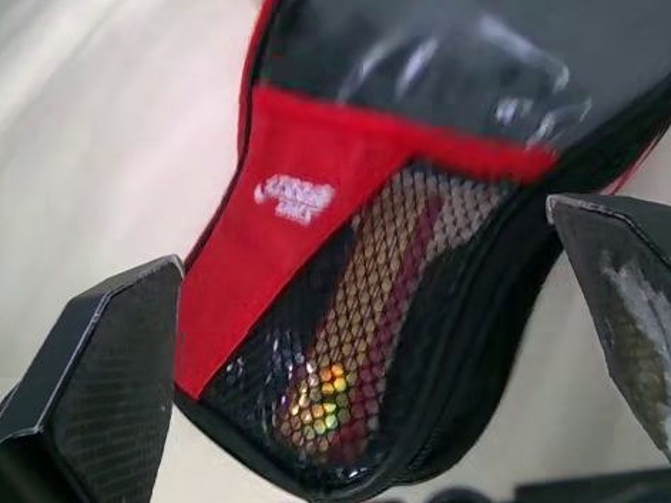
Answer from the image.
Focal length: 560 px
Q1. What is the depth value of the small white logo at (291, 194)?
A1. Maybe 187 millimetres.

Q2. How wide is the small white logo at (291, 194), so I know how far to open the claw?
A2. It's about 13 millimetres across.

